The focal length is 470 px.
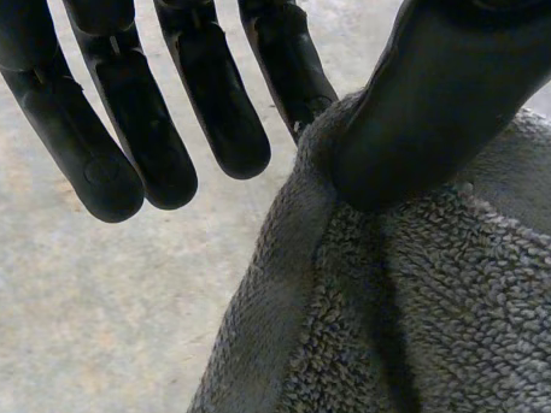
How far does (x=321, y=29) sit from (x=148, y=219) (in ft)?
1.34

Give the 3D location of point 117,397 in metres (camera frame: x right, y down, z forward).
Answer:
(-0.218, 0.265, 0.633)

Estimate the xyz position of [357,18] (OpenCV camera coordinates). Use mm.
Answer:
(134, -308, 788)

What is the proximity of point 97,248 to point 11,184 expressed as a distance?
0.14 meters

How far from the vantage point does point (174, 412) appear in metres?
0.65

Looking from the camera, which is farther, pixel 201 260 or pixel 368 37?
pixel 368 37

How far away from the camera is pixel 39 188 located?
0.62 metres

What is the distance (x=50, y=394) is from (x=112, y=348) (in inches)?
3.88

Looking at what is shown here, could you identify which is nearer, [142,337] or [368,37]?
[142,337]

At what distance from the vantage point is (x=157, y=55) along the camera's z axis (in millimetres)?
680

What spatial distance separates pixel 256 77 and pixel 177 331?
39.6 cm

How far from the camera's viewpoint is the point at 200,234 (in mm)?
684

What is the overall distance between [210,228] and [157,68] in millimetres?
246

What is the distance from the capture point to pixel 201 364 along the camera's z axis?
67.1 centimetres

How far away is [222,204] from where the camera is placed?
697 mm

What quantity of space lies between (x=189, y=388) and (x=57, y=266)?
0.25 meters

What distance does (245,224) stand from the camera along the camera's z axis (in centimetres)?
70.6

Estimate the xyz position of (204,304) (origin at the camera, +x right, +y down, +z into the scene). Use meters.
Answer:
(-0.103, 0.142, 0.679)

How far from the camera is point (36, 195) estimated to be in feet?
2.03

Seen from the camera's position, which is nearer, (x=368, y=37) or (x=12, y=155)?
(x=12, y=155)

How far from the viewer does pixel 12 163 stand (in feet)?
2.01
